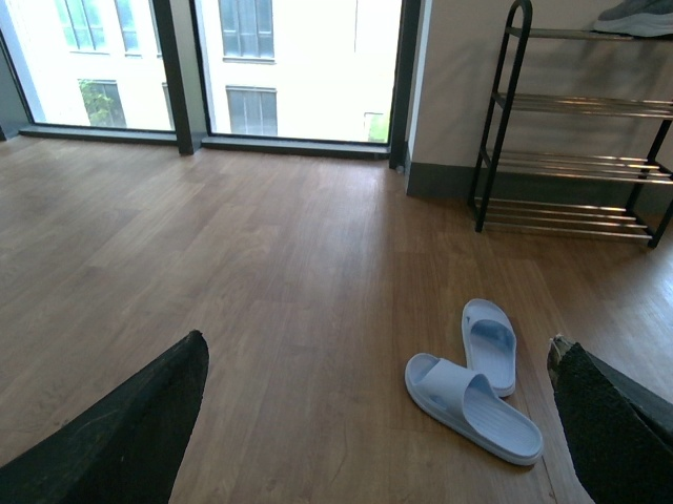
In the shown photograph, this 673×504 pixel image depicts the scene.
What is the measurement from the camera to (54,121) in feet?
6.893

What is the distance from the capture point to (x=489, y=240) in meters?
1.169

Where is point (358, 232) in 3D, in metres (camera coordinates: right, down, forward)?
(0.063, -0.070, 1.198)

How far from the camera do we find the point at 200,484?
23.29 inches

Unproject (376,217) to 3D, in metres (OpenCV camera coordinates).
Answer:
(0.124, -0.119, 1.274)

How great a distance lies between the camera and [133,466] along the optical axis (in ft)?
0.236

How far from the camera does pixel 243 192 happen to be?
1.427 meters

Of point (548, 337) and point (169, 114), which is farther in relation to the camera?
point (169, 114)

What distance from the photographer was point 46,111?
6.830 feet

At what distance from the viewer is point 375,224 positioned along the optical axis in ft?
4.073

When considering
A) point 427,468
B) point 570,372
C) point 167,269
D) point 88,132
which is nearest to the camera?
point 570,372

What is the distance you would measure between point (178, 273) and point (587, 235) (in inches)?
44.17

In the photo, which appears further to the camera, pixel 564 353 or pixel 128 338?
pixel 128 338

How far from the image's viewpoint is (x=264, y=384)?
0.740 meters

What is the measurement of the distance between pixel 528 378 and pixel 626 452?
770 millimetres

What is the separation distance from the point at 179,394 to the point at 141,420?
0.013m

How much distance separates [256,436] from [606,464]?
651 mm

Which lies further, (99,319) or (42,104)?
(42,104)

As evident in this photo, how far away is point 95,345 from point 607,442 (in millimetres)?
916

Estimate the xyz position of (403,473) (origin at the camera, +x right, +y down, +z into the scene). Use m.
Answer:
(0.099, 0.317, 0.612)

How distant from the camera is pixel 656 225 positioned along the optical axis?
1.253 meters

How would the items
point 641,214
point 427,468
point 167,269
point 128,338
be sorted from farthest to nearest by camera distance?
point 641,214 > point 167,269 > point 128,338 > point 427,468

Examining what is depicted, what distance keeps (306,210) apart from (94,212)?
0.667 metres
